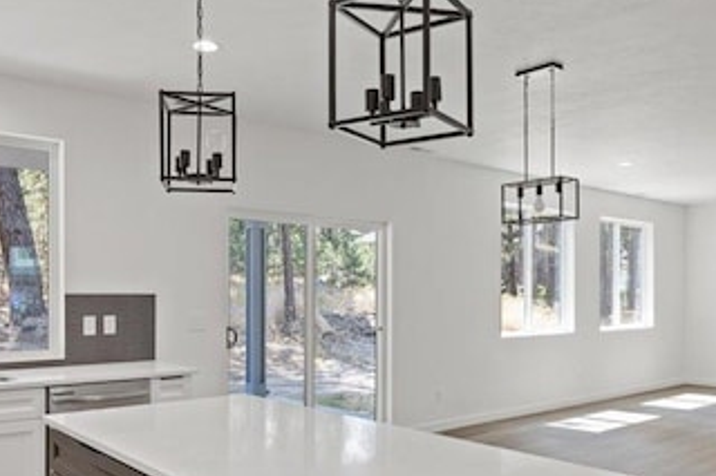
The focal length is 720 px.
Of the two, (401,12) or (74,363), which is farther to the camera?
(74,363)

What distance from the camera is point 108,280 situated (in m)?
4.62

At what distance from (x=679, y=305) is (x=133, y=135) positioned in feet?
27.9

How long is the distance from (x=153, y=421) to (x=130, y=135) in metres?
2.69

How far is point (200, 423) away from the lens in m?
2.56

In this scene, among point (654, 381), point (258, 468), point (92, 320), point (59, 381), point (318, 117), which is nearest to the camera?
point (258, 468)

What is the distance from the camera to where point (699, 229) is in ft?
34.5

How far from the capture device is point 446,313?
6.96 metres

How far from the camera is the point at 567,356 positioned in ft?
27.6

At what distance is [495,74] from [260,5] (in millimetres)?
1650

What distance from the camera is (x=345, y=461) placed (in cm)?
204

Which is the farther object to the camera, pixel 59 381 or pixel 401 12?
pixel 59 381

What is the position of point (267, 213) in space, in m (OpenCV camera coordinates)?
(-0.72, -0.18, 5.61)

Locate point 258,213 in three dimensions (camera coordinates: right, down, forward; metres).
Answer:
(-0.78, -0.18, 5.55)

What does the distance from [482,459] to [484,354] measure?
5.36 m

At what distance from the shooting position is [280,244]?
5.80m

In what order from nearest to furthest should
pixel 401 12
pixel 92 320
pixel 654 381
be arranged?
pixel 401 12 → pixel 92 320 → pixel 654 381

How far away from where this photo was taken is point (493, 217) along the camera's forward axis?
299 inches

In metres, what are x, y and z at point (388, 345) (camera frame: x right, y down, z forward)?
(0.26, 0.98, 6.41)

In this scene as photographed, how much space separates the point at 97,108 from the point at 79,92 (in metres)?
0.14

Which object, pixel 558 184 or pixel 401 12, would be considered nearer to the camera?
pixel 401 12

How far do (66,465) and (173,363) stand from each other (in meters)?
2.24

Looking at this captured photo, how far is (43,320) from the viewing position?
444cm
